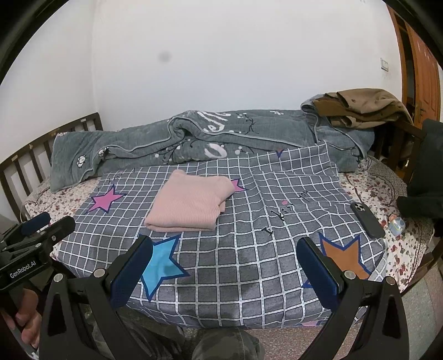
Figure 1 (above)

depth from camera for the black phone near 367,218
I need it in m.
0.357 metres
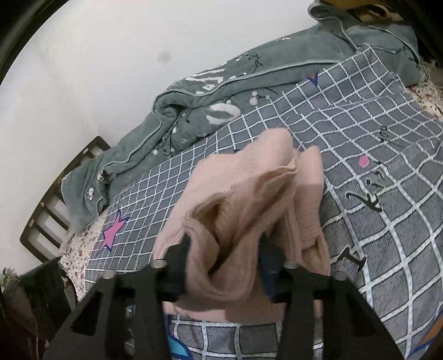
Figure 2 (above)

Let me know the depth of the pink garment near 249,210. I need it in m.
0.106 metres
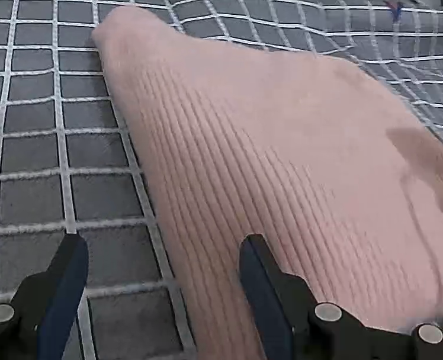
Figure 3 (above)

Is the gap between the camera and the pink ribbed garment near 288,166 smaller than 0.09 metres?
no
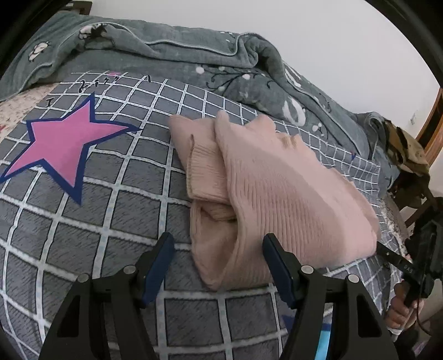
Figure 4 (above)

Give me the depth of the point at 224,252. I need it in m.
0.111 metres
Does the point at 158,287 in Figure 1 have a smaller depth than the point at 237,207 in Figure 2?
no
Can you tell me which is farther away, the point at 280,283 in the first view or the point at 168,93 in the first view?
the point at 168,93 in the first view
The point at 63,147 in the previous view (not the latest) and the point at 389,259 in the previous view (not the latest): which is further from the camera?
the point at 63,147 in the previous view (not the latest)
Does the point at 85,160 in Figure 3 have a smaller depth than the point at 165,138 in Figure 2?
yes
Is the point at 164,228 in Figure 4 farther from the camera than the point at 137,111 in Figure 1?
no
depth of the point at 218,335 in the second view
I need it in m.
0.128 metres
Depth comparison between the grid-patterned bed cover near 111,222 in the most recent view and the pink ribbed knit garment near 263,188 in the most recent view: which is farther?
the pink ribbed knit garment
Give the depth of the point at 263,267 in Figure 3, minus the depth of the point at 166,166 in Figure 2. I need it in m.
-0.397 metres
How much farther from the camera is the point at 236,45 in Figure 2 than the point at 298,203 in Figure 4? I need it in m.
0.442 metres
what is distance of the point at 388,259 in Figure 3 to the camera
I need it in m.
0.135 metres
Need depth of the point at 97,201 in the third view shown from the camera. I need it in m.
0.189 metres
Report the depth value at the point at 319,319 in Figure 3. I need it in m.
0.081 metres
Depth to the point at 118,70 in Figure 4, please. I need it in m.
0.232 metres
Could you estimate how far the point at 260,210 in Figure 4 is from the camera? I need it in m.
0.121 metres
